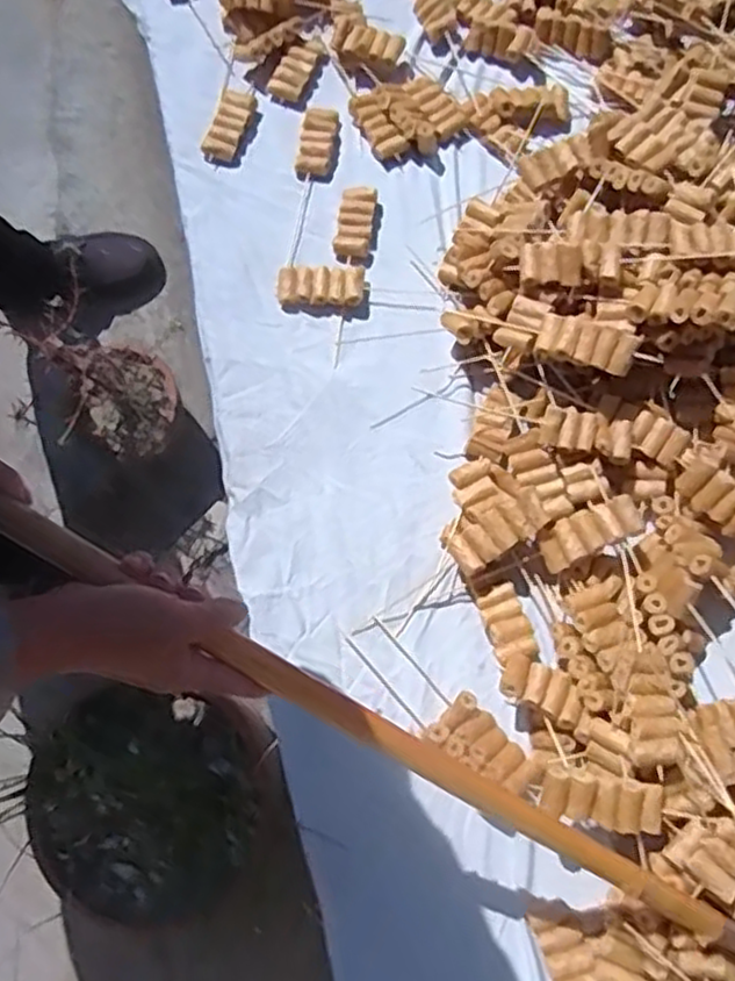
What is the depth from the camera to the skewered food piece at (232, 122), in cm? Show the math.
Opposite edges: (245, 92), (216, 165)
True span across the line of sight ≈ 9.5 cm
Span in pixels = sqrt((245 - 216)^2 + (165 - 92)^2) = 79 px
Focal length ≈ 810 px
Depth = focal length * true span / span in pixels = 810 * 9.5 / 79 = 97.4 cm
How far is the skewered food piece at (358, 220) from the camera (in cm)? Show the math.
Opposite edges: (363, 187), (350, 263)
True span across the line of sight ≈ 8.9 cm
Span in pixels = sqrt((363 - 350)^2 + (263 - 187)^2) = 77 px
Depth = focal length * true span / span in pixels = 810 * 8.9 / 77 = 93.6 cm
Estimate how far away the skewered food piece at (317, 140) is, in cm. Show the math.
Opposite edges: (325, 108), (313, 180)
True span across the line of sight ≈ 8.8 cm
Span in pixels = sqrt((325 - 313)^2 + (180 - 108)^2) = 73 px
Depth = focal length * true span / span in pixels = 810 * 8.8 / 73 = 97.6 cm
